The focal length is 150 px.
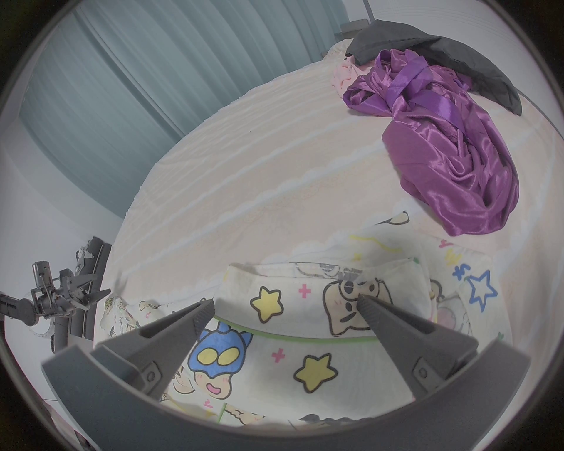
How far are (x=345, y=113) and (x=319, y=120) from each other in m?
0.043

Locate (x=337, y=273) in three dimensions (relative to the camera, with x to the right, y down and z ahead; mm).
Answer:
(39, 32, 98)

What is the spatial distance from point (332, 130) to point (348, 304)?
8.03 inches

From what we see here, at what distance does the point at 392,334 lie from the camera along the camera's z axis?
50mm

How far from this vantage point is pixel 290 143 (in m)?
0.202

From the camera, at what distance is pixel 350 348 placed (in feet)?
0.236

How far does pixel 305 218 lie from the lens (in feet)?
0.427

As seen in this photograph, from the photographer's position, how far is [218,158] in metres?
0.294

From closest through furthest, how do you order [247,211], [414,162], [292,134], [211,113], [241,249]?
1. [414,162]
2. [241,249]
3. [247,211]
4. [292,134]
5. [211,113]

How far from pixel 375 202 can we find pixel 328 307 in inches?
3.44

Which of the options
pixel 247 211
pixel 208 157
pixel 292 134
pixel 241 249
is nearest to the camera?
pixel 241 249

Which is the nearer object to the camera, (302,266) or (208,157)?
(302,266)

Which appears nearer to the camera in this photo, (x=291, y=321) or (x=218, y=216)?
(x=291, y=321)

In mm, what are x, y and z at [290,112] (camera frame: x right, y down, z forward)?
(20, -236, 270)

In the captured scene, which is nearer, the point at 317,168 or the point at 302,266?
the point at 302,266

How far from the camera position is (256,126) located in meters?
0.299

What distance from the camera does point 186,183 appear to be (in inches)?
12.04

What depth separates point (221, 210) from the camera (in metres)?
0.188

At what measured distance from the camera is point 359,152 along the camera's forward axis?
142 mm

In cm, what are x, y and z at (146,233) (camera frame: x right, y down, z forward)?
(-32.5, 1.9, 29.3)

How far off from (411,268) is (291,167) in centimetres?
15.3

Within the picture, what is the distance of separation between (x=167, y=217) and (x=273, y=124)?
28.2 centimetres

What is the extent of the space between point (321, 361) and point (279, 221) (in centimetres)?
11.4
